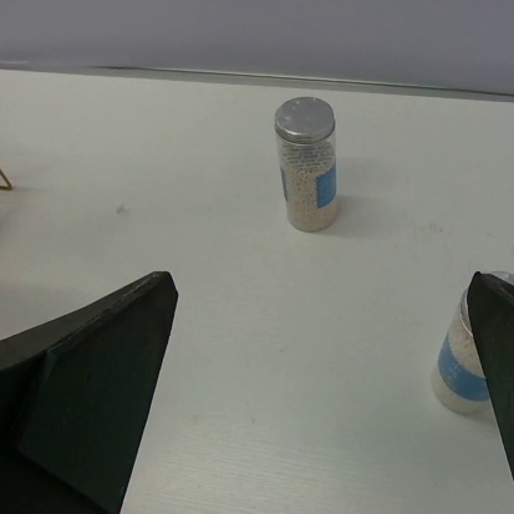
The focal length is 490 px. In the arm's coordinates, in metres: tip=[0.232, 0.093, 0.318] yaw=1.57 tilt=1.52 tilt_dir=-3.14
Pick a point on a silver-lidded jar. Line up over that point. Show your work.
Silver-lidded jar: at (304, 118)
Spot straight below the gripper: (334, 479)
Gap right in the image ≈ -0.022 m
Gap up in the image ≈ 0.277 m
Image right, in the arm's axes = (cos(yaw), sin(yaw)) = (cos(1.57), sin(1.57)) = (0.001, 1.000)
Image up, in the arm's axes = (-sin(yaw), cos(yaw)) = (-1.000, 0.001)
Move = gap right × image right + gap up × image up = -0.022 × (0.001, 1.000) + 0.277 × (-1.000, 0.001) = (-0.277, -0.022) m
New position = tip + move = (0.232, 0.093) + (-0.277, -0.022) = (-0.045, 0.071) m
Distance to move = √((-0.277)² + (-0.022)²) = 0.278 m
Lined up before moving (within 0.02 m)? 0.278 ≥ 0.02, so no
